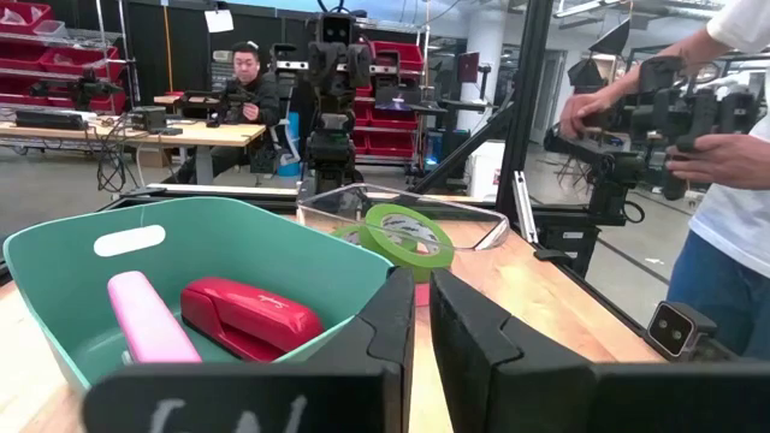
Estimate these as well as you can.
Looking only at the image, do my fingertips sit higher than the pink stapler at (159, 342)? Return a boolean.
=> True.
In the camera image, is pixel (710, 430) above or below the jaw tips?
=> Below.
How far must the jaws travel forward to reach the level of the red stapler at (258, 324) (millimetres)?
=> About 181 millimetres.
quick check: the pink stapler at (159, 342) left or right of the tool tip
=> Left.
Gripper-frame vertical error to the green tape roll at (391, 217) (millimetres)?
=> Down by 116 millimetres.
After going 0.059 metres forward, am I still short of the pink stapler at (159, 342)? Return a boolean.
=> True
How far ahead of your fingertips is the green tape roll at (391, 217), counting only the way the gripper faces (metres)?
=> About 0.387 metres.
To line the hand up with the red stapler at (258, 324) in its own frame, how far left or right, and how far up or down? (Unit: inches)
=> Left by 4.8 inches and down by 5.5 inches.
